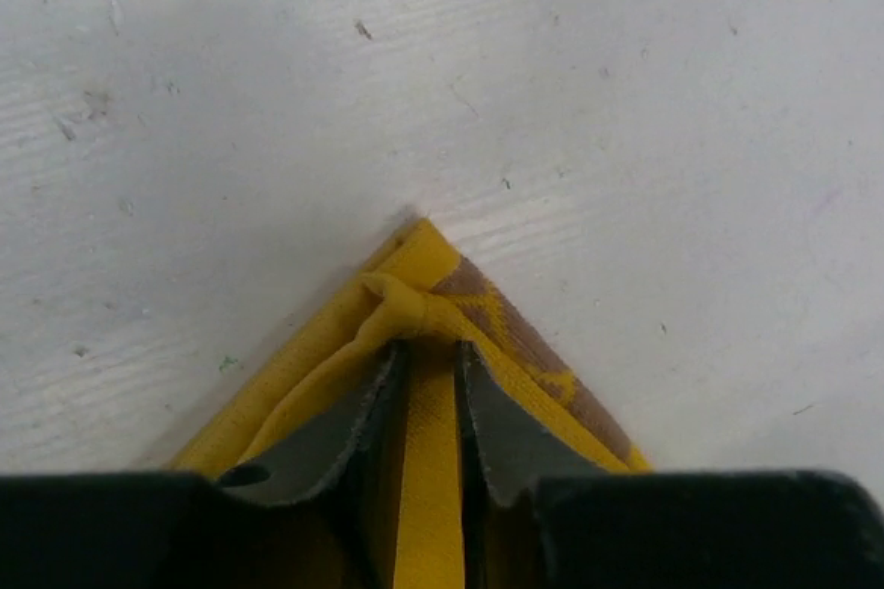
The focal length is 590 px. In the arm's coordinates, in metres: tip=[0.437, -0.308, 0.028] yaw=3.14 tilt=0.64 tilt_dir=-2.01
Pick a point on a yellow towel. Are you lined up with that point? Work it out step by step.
Yellow towel: pixel (417, 289)
Where the gripper would land, going straight down: (429, 343)
Error right in the image: about -0.003 m
Error up in the image: about 0.013 m
Image right, in the arm's axes = (cos(yaw), sin(yaw)) = (cos(3.14), sin(3.14)) = (-1.000, 0.002)
Image up, in the arm's axes = (-sin(yaw), cos(yaw)) = (-0.002, -1.000)
Move = error right * image right + error up * image up = -0.003 * (-1.000, 0.002) + 0.013 * (-0.002, -1.000) = (0.003, -0.013) m
Goal = tip + move = (0.437, -0.308) + (0.003, -0.013) = (0.440, -0.321) m
Length of the move = sqrt(0.003^2 + (-0.013)^2) = 0.013 m
Lined up (within 0.02 m)? 0.013 < 0.02, so yes
